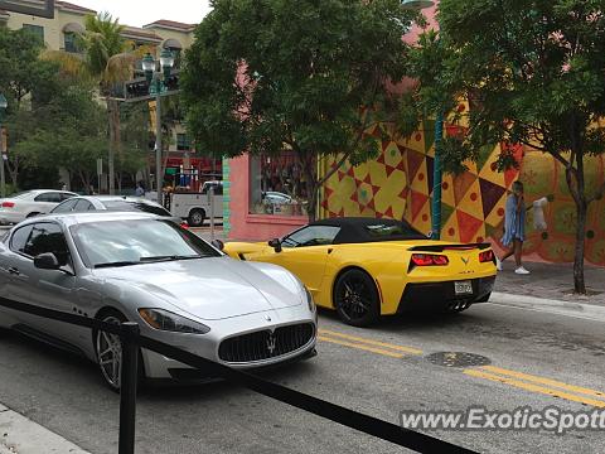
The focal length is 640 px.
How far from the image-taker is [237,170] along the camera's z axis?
2004cm

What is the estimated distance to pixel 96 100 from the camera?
51718 mm

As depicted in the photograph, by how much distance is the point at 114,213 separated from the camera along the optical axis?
662cm

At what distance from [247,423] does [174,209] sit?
2269 cm

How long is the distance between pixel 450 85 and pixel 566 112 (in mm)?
1826

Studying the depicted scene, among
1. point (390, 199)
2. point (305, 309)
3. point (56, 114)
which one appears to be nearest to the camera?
point (305, 309)

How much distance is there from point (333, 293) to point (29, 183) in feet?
160

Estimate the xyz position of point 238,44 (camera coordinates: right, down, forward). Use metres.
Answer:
(-1.30, -3.72, 13.12)

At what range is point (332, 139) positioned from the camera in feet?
41.0

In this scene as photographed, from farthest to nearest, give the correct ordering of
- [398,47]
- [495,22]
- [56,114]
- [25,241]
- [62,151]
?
[56,114]
[62,151]
[398,47]
[495,22]
[25,241]

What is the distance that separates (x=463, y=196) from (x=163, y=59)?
9.14 m

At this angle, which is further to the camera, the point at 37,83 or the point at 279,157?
the point at 37,83

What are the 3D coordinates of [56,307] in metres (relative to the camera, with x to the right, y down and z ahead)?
(-2.18, 0.71, 5.70)

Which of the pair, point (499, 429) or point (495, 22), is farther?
point (495, 22)

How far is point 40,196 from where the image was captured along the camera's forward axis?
24.7 metres

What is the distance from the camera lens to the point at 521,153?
551 inches

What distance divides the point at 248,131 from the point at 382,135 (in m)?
3.23

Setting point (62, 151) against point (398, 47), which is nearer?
point (398, 47)

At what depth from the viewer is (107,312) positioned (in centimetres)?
514

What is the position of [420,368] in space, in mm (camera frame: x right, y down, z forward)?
(1080, 1299, 5897)

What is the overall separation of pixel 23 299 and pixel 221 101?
8039mm

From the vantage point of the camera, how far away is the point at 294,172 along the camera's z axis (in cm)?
1819

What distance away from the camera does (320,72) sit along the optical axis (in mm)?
12969
